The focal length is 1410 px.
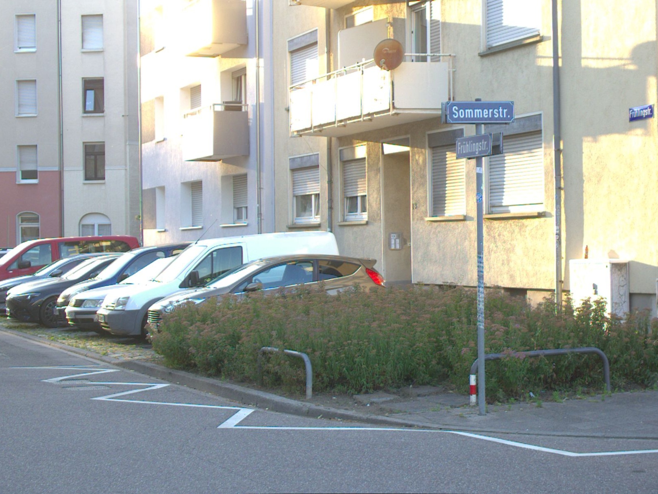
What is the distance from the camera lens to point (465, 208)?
25.9 meters

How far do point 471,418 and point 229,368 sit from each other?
4932mm

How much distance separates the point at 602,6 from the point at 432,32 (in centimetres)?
678

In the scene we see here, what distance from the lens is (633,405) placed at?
43.8ft

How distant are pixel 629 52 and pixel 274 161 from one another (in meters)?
15.5

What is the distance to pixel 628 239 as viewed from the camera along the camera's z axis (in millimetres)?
20724

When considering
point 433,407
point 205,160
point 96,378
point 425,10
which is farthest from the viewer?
point 205,160

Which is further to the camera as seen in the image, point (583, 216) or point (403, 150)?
point (403, 150)

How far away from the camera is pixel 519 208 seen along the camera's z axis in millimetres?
24081

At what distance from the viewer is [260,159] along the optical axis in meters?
36.1

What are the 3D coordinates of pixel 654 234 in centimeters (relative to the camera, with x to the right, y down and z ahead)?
(467, -17, 2014)

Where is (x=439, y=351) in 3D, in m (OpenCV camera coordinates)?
(1.22, 1.14, 15.53)

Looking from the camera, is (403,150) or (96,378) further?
(403,150)

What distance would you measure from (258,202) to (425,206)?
35.2ft

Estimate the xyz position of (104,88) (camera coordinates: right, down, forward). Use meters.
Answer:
(-12.65, -8.84, 79.50)

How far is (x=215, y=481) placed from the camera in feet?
30.6

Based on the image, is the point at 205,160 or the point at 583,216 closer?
the point at 583,216

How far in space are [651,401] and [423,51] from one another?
1489 cm

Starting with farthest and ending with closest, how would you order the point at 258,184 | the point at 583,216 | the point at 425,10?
the point at 258,184
the point at 425,10
the point at 583,216

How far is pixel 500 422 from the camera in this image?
1275cm

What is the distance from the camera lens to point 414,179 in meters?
28.7

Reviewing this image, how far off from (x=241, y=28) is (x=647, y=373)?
22.5 metres

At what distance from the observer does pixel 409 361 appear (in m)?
15.1
